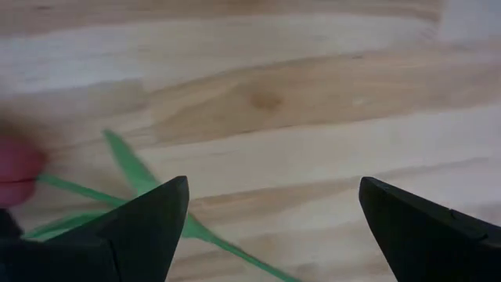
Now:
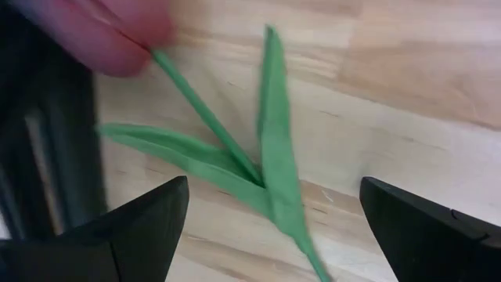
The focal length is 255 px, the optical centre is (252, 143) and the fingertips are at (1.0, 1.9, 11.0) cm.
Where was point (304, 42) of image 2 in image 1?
[131, 129]
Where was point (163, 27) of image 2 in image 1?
[36, 158]
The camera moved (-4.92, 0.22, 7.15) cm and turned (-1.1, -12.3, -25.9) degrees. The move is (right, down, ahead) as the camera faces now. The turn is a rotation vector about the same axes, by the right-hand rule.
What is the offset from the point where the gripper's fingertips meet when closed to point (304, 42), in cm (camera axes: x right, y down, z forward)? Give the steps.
Match in image 1: (131, 129)
Lens distortion: small
With the camera's turn undone = (131, 129) rotated by (1.1, 12.3, 25.9) degrees = (208, 89)
Shift in x = 208 - 304 = -96 px
Pixels from centre = 208 - 252 = -44 px
Depth = (focal length * move right - pixels from centre * move ahead) / shift = (255 * (-4.92) - (-44) * 7.15) / (-96) = (-1254.6 - (-314.6)) / (-96) = -940 / (-96) = 9.8 cm
Right of the camera = (x - centre x) * depth / focal length = (304 - 252) * 9.8 / 255 = 2.0 cm
Down from the camera = (y - centre y) * depth / focal length = (42 - 143) * 9.8 / 255 = -3.9 cm
From the fingertips = (right, down, depth) - fingertips = (2.0, -3.9, 9.8) - (1.0, 1.9, 11.0) = (1.0, -5.8, -1.2) cm
Between the fingers? no
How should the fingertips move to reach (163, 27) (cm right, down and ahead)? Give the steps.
Match in image 1: (36, 158)
Lens distortion: small
With the camera's turn undone = (36, 158) rotated by (1.1, 12.3, 25.9) degrees = (128, 80)
Shift in y = 80 - 27 = 53 px
Pixels from centre = 80 - 143 = -63 px
Depth = (focal length * move down - pixels from centre * move ahead) / shift = (255 * 0.22 - (-63) * 7.15) / 53 = (56.1 - (-450.45)) / 53 = 506.55 / 53 = 9.6 cm
Right of the camera = (x - centre x) * depth / focal length = (163 - 252) * 9.6 / 255 = -3.4 cm
Down from the camera = (y - centre y) * depth / focal length = (27 - 143) * 9.6 / 255 = -4.4 cm
From the fingertips = (right, down, depth) - fingertips = (-3.4, -4.4, 9.6) - (1.0, 1.9, 11.0) = (-4.4, -6.3, -1.4) cm
Between the fingers? no
